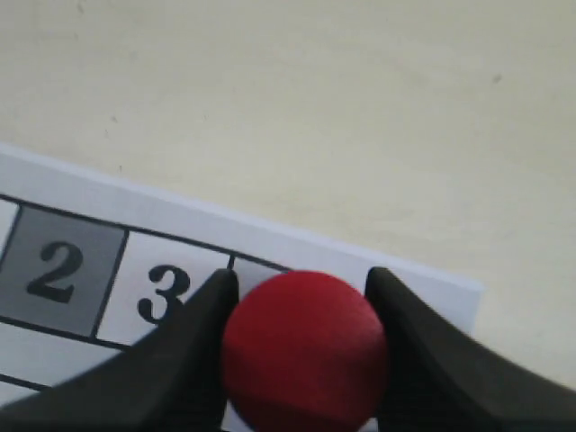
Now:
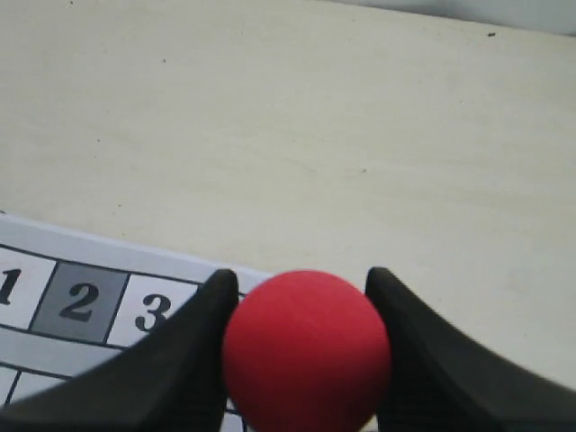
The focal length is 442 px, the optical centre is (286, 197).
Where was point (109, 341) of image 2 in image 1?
[99, 334]
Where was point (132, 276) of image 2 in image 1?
[132, 235]
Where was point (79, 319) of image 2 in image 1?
[56, 298]
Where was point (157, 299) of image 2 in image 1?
[170, 273]
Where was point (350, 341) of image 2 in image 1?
moved
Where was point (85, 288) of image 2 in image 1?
[64, 250]
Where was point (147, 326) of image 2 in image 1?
[155, 314]
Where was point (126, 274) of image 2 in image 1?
[123, 231]
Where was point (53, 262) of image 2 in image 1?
[15, 206]
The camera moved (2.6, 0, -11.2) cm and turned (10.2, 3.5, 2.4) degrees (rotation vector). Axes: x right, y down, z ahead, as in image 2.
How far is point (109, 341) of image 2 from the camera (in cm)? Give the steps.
Same point in image 1: (99, 334)
Lens distortion: small
Corrected for the turn = (99, 334) rotated by (-10.2, -3.5, -2.4) degrees = (58, 442)
Parallax in y = 442 - 341 = 101 px
Pixels from centre = 442 - 197 = 245 px
Depth = (focal length · move down - pixels from centre · move ahead) / parallax = (442 · 0 - 245 · (-11.2)) / 101 = (0 - (-2744)) / 101 = 2744 / 101 = 27.2 cm
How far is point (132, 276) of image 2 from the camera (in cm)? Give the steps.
Same point in image 1: (132, 235)
Lens distortion: small
Corrected for the turn = (132, 235) rotated by (-10.2, -3.5, -2.4) degrees = (99, 326)
Parallax in y = 326 - 276 = 50 px
Pixels from centre = 326 - 197 = 129 px
Depth = (focal length · move down - pixels from centre · move ahead) / parallax = (442 · 0 - 129 · (-11.2)) / 50 = (0 - (-1444.8)) / 50 = 1444.8 / 50 = 28.9 cm
